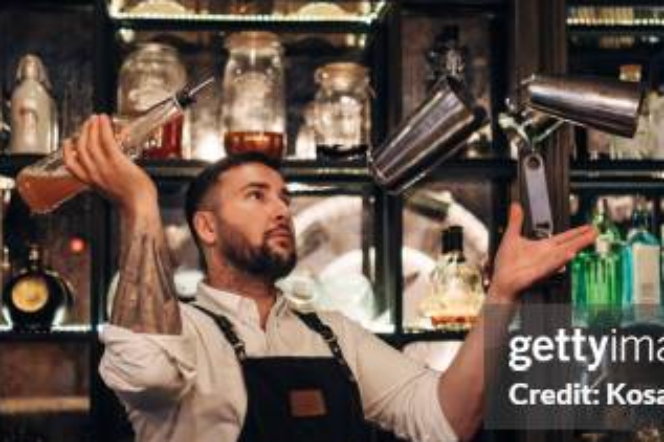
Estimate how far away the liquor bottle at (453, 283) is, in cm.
322.5
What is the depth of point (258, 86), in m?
3.268
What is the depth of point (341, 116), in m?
3.242
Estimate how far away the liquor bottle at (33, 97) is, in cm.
318.6
